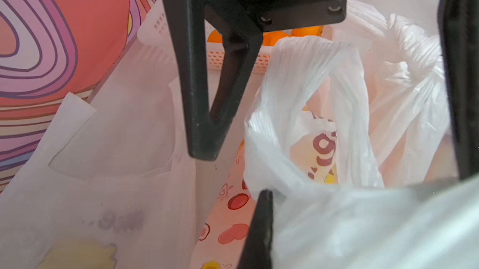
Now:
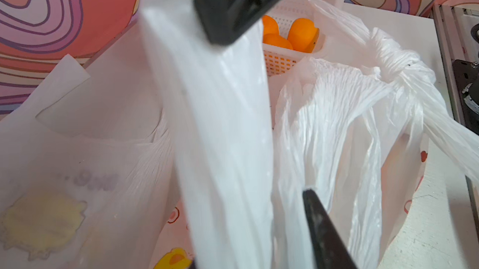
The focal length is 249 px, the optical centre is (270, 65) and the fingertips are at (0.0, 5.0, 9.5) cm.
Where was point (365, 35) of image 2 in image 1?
[382, 24]
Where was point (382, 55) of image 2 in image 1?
[407, 47]
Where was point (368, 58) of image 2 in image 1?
[391, 52]
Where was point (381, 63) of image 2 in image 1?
[407, 56]
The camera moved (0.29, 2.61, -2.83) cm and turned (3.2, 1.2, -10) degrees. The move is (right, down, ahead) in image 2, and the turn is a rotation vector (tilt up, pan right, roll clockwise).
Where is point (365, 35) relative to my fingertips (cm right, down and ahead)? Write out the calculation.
Match in image 1: (382, 24)
Lens distortion: small
Without the rotation = (382, 24) rotated by (-3.2, -1.2, 10) degrees = (379, 58)
Parallax in y = 58 - 35 = 23 px
Pixels from centre = 58 - 65 = -7 px
Depth = (focal length * move down - pixels from centre * move ahead) / parallax = (249 * 2.61 - (-7) * (-2.83)) / 23 = (649.89 - 19.81) / 23 = 630.08 / 23 = 27.4 cm
Right of the camera = (x - centre x) * depth / focal length = (365 - 270) * 27.4 / 249 = 10.5 cm
Down from the camera = (y - centre y) * depth / focal length = (35 - 65) * 27.4 / 249 = -3.3 cm
From the fingertips = (right, down, depth) - fingertips = (10.5, -3.3, 27.4) - (0.0, 5.0, 9.5) = (10.5, -8.3, 17.9) cm
Between the fingers? no
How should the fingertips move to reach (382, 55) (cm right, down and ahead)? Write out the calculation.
Match in image 1: (407, 47)
Lens distortion: small
Without the rotation = (407, 47) rotated by (-3.2, -1.2, 10) degrees = (400, 84)
Parallax in y = 84 - 55 = 29 px
Pixels from centre = 84 - 65 = 19 px
Depth = (focal length * move down - pixels from centre * move ahead) / parallax = (249 * 2.61 - 19 * (-2.83)) / 29 = (649.89 - (-53.77)) / 29 = 703.66 / 29 = 24.3 cm
Right of the camera = (x - centre x) * depth / focal length = (382 - 270) * 24.3 / 249 = 10.9 cm
Down from the camera = (y - centre y) * depth / focal length = (55 - 65) * 24.3 / 249 = -1.0 cm
From the fingertips = (right, down, depth) - fingertips = (10.9, -1.0, 24.3) - (0.0, 5.0, 9.5) = (10.9, -6.0, 14.8) cm
Between the fingers? no
